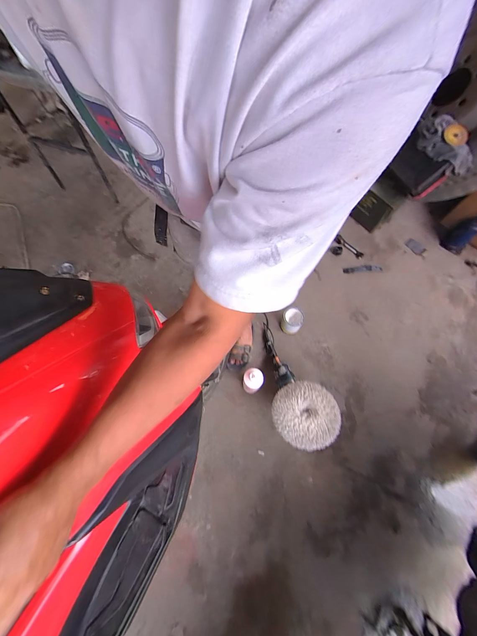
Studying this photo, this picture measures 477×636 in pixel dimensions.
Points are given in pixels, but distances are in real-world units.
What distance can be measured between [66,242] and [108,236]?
24.0cm

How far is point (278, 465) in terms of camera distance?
110.5 centimetres

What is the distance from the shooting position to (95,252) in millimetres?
1469

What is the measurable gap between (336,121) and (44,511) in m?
0.387

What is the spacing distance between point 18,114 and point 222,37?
6.053 feet

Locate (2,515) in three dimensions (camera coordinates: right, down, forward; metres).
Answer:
(-0.219, 0.183, 0.234)

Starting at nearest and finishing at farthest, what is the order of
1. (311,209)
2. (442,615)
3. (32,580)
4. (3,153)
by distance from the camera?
(311,209) < (32,580) < (442,615) < (3,153)

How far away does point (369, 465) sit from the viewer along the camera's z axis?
3.599 ft

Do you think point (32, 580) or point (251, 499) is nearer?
point (32, 580)

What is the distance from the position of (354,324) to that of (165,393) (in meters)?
1.253

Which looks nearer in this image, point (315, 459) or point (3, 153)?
point (315, 459)

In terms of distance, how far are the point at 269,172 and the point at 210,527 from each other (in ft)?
4.130

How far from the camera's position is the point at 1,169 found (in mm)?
1729

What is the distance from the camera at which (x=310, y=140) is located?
0.133 m

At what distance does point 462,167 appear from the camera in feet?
3.756

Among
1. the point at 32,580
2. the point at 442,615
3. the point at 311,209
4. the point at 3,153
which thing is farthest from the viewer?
the point at 3,153

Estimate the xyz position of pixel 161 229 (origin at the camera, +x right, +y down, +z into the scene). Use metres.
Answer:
(-0.179, -0.207, 0.587)

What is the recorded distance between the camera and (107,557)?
74.1cm

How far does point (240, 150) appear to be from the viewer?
156 mm

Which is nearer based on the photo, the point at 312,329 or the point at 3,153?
the point at 312,329

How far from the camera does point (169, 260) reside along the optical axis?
57.34 inches

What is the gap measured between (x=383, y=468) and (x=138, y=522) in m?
0.989

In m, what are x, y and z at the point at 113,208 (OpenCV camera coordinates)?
(-0.782, -0.683, 1.573)
